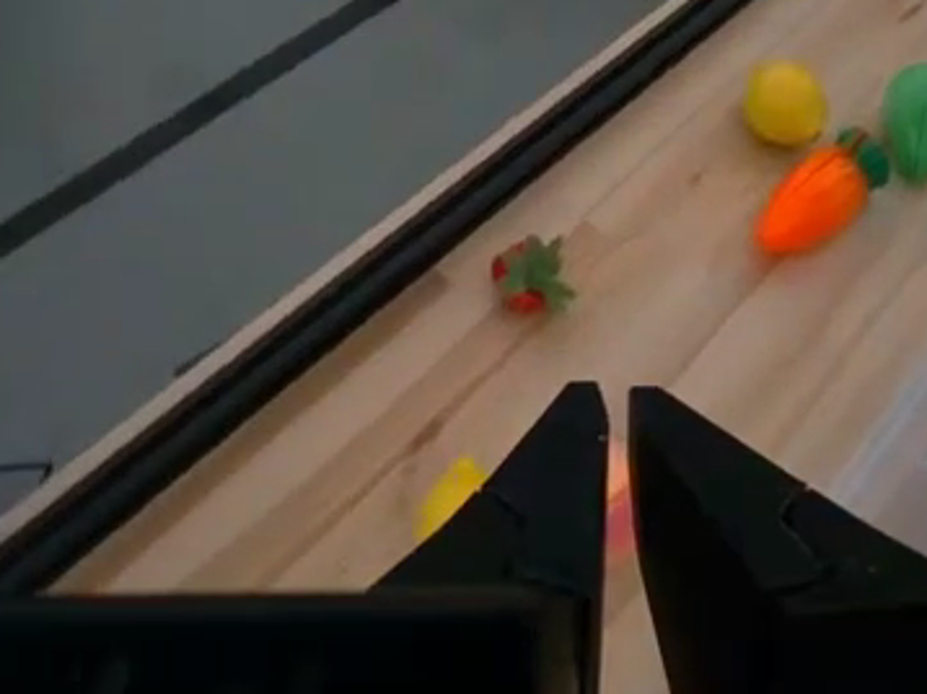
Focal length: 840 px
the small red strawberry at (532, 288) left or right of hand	left
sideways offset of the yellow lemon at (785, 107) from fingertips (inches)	right: 4.8
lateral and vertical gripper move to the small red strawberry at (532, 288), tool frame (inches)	left: 0.6, down: 3.3
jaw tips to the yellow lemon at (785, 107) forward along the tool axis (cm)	37.2
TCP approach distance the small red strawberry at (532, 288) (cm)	28.4
